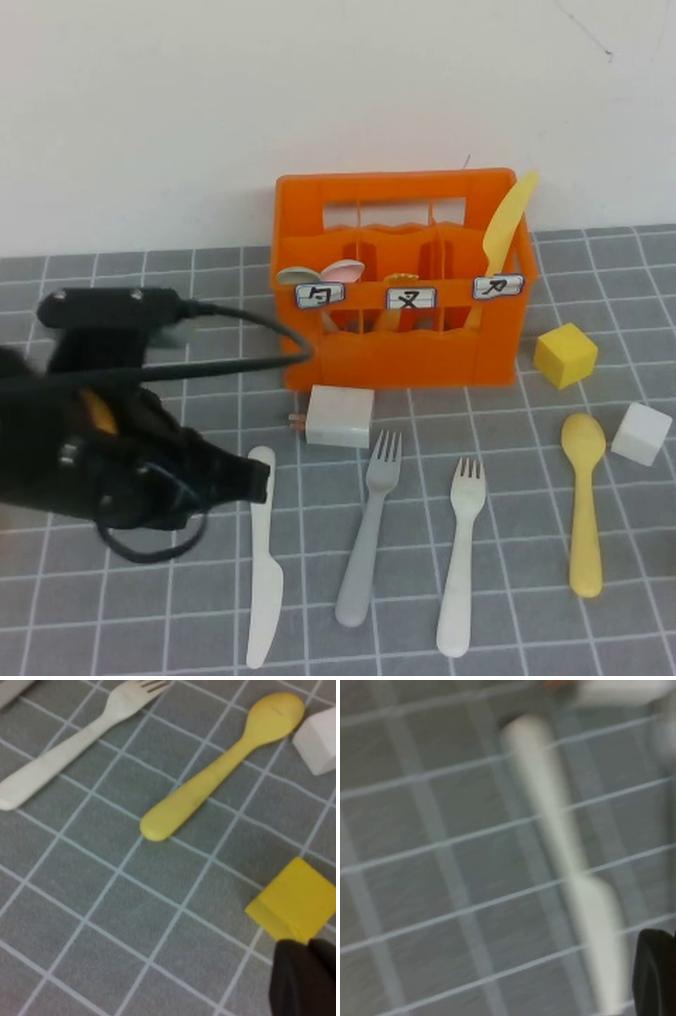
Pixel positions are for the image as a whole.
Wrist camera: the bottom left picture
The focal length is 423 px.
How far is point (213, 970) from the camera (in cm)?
25.6
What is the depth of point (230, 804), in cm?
29.3
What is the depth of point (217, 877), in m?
0.276
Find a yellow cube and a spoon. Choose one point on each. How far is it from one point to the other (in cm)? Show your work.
Yellow cube: at (296, 900), depth ≈ 23.4 cm
Spoon: at (221, 768), depth ≈ 29.7 cm
Offset in the image plane ≈ 9.0 cm
Depth offset = 29.7 − 23.4 = 6.3 cm
Straight-line distance = √(offset in the image plane² + depth offset²) = √(9.0² + 6.3²) = 11.0 cm
